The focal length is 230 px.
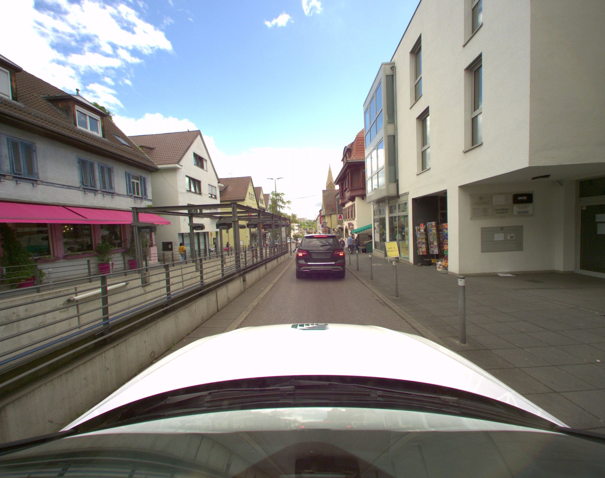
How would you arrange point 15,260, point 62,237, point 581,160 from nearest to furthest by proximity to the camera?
1. point 581,160
2. point 15,260
3. point 62,237

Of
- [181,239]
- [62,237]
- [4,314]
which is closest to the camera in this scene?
[4,314]

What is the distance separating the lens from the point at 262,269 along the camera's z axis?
29.2 ft

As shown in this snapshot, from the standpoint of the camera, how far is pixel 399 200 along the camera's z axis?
12028mm

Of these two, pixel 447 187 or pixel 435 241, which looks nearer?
pixel 447 187

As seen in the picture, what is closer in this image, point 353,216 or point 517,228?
point 517,228

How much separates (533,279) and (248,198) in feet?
135

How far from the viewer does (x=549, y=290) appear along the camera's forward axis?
17.1 ft

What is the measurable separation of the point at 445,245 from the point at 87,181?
701 inches

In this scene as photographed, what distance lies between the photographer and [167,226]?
20289mm

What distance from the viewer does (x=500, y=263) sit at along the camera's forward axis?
7382mm

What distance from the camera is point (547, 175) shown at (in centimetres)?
597

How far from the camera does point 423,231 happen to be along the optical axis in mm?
10103

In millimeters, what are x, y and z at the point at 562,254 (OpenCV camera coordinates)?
(8075, 521, 7158)

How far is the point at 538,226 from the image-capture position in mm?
7300

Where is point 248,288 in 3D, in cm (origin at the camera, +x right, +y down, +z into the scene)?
(-177, 152, 694)

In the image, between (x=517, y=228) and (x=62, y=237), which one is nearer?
(x=517, y=228)

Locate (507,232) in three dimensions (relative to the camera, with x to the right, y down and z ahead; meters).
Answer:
(6.48, -0.17, 7.32)

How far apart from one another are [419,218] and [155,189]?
841 inches

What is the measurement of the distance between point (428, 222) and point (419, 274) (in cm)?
309

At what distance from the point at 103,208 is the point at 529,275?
19634 millimetres

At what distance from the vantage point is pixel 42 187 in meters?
10.3

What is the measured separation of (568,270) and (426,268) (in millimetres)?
3990
